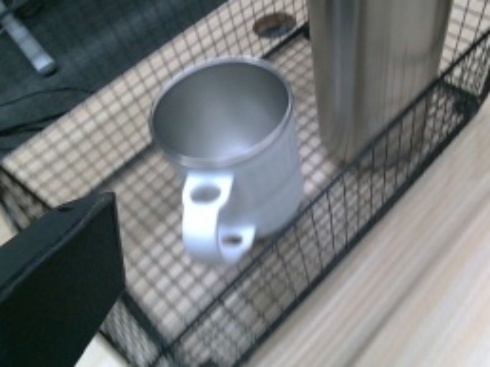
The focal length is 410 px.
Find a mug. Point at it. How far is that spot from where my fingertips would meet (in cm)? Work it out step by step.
Where the fingertips would meet: at (320, 213), depth ~ 11.4 cm
Mug: at (221, 124), depth ~ 28.5 cm
Forward = object depth - fingertip depth = 28.5 - 11.4 = 17.1 cm
Right of the fingertips ~ -5.4 cm
Down from the fingertips ~ -5.0 cm
Total distance = sqrt(forward**2 + right**2 + down**2) = sqrt(17.1**2 + (-5.4)**2 + (-5.0)**2) = 18.6 cm
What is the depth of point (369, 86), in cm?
26.6
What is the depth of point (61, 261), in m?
0.068
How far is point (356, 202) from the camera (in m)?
0.324
